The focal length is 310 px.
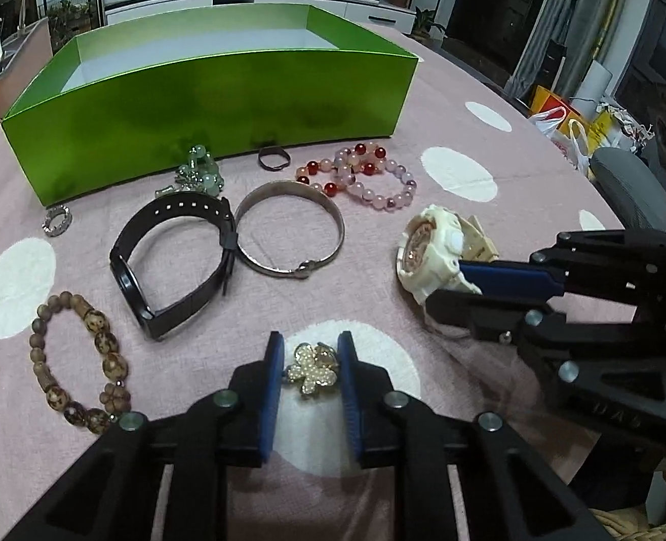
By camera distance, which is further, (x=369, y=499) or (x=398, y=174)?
(x=398, y=174)

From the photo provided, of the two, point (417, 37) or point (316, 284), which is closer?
point (316, 284)

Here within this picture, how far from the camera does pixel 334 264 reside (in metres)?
0.159

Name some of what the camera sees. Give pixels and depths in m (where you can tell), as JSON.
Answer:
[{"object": "wooden bead bracelet", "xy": [79, 360]}, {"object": "open green box", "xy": [208, 92], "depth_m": 0.143}, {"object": "gold flower brooch", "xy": [312, 369], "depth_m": 0.121}, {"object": "black watch", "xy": [178, 264], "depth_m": 0.140}, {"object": "grey chair", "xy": [628, 183]}, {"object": "silver bangle", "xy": [289, 239]}]

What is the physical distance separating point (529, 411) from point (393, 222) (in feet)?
0.452

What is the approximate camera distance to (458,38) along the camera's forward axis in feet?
7.076

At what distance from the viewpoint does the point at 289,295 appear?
0.475ft

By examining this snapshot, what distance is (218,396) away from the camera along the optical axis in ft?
0.257

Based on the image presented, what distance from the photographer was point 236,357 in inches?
4.84

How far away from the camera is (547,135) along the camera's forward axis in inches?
29.90

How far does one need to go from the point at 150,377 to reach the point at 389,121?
23.3 cm

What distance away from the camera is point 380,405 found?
8.0 centimetres

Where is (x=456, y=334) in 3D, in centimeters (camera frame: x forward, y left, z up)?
(14.9, -6.4, -3.3)

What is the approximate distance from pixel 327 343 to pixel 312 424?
37 millimetres

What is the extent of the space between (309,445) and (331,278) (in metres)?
0.080

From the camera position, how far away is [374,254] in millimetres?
168

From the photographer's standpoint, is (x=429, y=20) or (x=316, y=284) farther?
(x=429, y=20)

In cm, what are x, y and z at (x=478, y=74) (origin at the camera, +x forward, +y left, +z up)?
(200.8, -124.8, 160.1)
